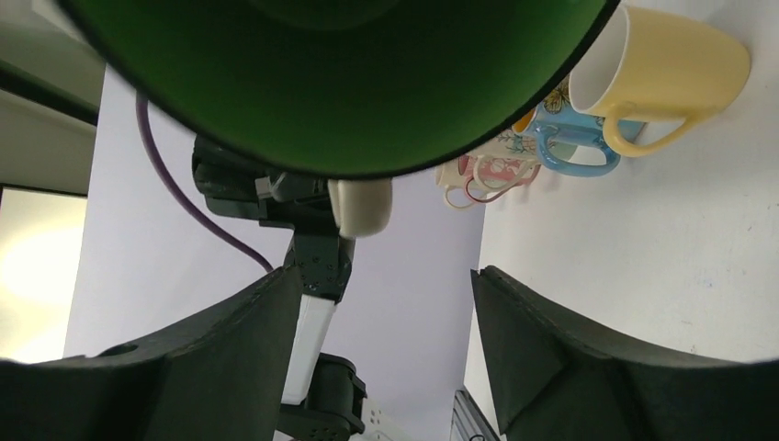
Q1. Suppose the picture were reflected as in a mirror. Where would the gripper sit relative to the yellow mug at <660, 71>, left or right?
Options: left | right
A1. right

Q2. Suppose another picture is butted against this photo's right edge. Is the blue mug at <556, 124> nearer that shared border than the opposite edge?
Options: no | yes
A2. yes

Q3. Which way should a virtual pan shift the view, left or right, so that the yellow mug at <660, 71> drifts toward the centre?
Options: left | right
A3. right

